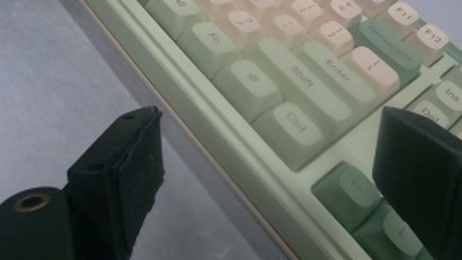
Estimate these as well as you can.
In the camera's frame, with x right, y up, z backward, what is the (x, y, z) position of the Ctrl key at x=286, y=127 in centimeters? (1.7, -0.2, -12.0)
